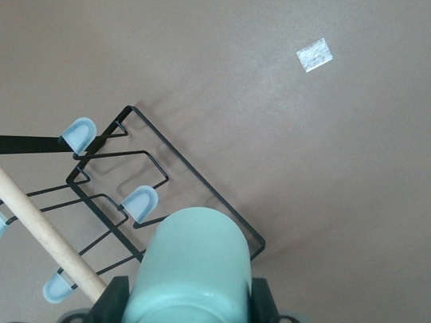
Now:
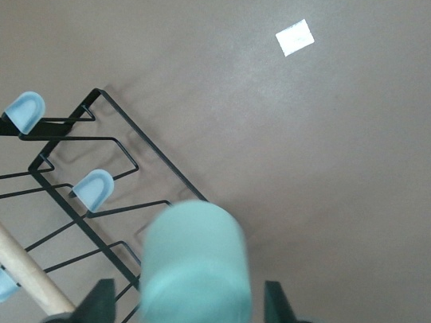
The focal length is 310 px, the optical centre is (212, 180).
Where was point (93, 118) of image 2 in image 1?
[126, 133]
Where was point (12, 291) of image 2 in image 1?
[68, 293]
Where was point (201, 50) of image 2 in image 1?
[226, 68]
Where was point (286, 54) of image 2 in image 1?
[306, 70]
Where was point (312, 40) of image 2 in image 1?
[331, 58]
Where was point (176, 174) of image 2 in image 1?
[204, 184]
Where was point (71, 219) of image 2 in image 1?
[107, 228]
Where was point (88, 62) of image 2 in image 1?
[120, 81]
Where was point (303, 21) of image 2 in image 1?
[322, 39]
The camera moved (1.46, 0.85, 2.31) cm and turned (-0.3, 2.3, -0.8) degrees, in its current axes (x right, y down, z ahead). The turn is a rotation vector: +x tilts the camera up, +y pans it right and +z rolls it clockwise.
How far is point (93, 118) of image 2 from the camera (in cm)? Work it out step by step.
In image 1: (126, 133)
Lens distortion: small
With the camera's turn undone = (126, 133) rotated by (0.3, -2.3, 0.8) degrees = (113, 129)
Shift in x = 113 - 93 = 20 px
Pixels from centre = 113 - 212 = -99 px
Depth = (focal length × move right - pixels from centre × move ahead) / shift = (310 × 1.46 - (-99) × 2.31) / 20 = (452.6 - (-228.69)) / 20 = 681.29 / 20 = 34.1 cm
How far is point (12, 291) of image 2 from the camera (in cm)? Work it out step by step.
In image 1: (68, 293)
Lens distortion: small
With the camera's turn undone = (68, 293) rotated by (0.3, -2.3, 0.8) degrees = (51, 291)
Shift in x = 51 - 12 = 39 px
Pixels from centre = 51 - 212 = -161 px
Depth = (focal length × move right - pixels from centre × move ahead) / shift = (310 × 1.46 - (-161) × 2.31) / 39 = (452.6 - (-371.91)) / 39 = 824.51 / 39 = 21.1 cm
